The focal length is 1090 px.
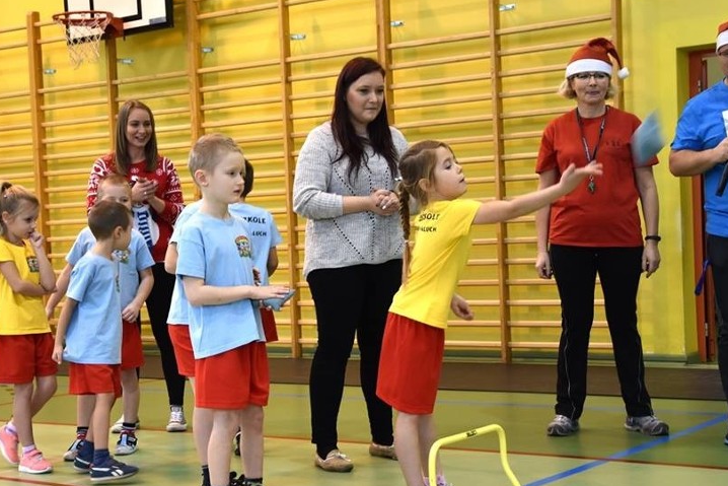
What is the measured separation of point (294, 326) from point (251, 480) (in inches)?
186

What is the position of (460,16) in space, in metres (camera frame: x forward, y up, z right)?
(7.54, 1.56, 0.67)

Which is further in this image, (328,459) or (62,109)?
(62,109)

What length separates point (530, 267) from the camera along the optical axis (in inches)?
288

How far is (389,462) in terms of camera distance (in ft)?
13.7

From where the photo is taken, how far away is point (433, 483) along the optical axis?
9.91ft

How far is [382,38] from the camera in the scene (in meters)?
7.67

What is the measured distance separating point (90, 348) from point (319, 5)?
4601 mm

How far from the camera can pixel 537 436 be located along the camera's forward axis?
4.53 metres

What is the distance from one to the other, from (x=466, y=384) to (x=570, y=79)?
2289 mm

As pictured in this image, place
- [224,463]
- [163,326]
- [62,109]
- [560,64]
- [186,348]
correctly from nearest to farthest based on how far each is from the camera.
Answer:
[224,463], [186,348], [163,326], [560,64], [62,109]

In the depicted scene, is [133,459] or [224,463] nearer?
[224,463]

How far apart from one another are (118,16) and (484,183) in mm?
3309

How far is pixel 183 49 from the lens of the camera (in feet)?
28.7

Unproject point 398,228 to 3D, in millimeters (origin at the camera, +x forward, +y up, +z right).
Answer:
(4149, 54, 133)

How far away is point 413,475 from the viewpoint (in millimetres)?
3178

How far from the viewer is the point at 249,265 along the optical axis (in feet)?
11.2

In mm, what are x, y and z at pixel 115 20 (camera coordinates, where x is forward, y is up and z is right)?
(8573, 1735, -1945)

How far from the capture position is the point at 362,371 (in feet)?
13.9

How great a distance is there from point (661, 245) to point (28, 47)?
5.50m

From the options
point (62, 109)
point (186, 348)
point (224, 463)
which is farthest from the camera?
point (62, 109)

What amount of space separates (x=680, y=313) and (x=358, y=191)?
3.42 m
